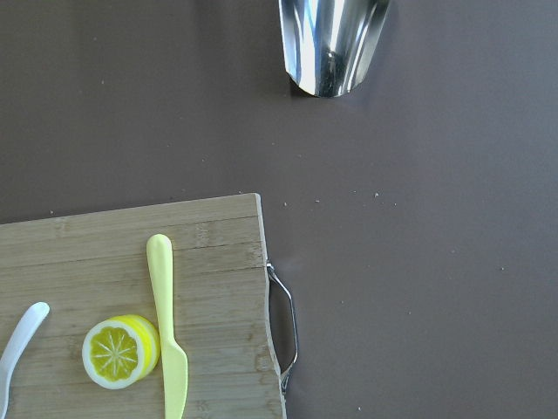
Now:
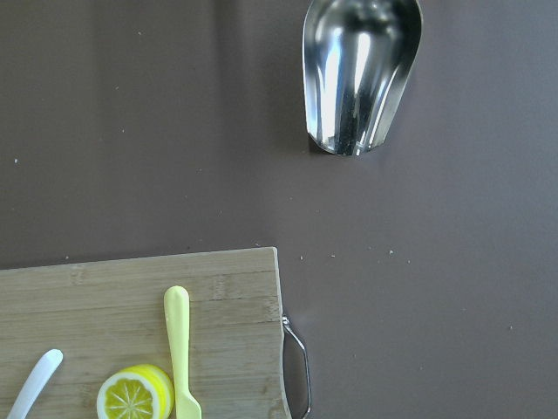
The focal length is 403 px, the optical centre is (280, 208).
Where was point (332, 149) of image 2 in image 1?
[313, 91]
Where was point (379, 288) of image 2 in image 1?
[365, 232]
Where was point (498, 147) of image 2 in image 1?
[485, 83]
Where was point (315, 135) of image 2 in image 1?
[294, 75]
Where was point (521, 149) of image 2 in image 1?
[510, 83]
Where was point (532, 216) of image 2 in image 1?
[522, 153]
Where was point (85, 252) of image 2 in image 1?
[68, 206]
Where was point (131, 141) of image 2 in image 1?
[110, 92]
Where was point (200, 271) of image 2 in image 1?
[182, 220]
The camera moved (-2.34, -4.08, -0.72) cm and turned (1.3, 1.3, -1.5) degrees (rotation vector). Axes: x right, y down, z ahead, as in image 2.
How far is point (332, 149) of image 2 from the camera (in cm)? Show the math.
Match in image 1: (313, 91)
Lens distortion: small
With the camera's turn undone = (313, 91) rotated by (-1.3, -1.3, 1.5) degrees = (307, 102)
Disparity in y = 102 − 149 = -47 px
Pixels from centre = 102 − 208 = -106 px
Depth = (focal length × move down − pixels from centre × move ahead) ÷ disparity = (403 × (-4.08) − (-106) × (-0.72)) ÷ (-47) = (-1644.24 − 76.32) ÷ (-47) = -1720.56 ÷ (-47) = 36.6 cm
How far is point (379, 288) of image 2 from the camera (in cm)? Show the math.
Match in image 1: (365, 232)
Lens distortion: small
With the camera's turn undone = (365, 232) rotated by (-1.3, -1.3, 1.5) degrees = (355, 243)
Disparity in y = 243 − 288 = -45 px
Pixels from centre = 243 − 208 = 35 px
Depth = (focal length × move down − pixels from centre × move ahead) ÷ disparity = (403 × (-4.08) − 35 × (-0.72)) ÷ (-45) = (-1644.24 − (-25.2)) ÷ (-45) = -1619.04 ÷ (-45) = 36.0 cm
